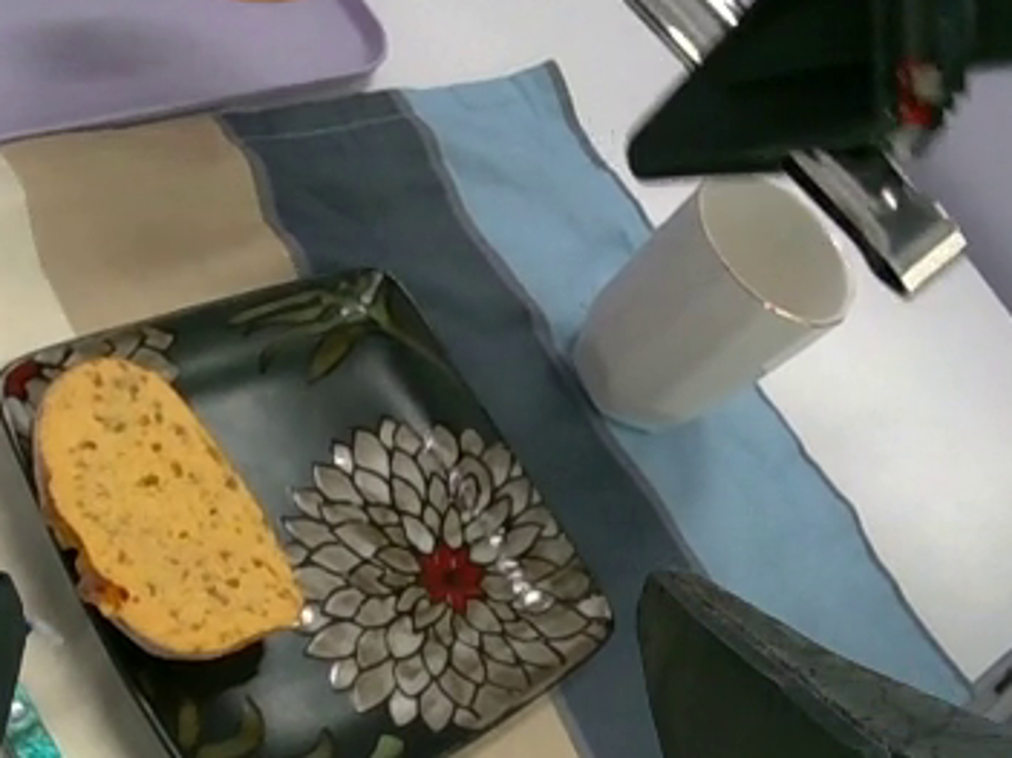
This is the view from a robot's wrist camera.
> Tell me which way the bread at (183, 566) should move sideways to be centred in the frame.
right
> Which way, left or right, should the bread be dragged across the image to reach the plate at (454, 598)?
right
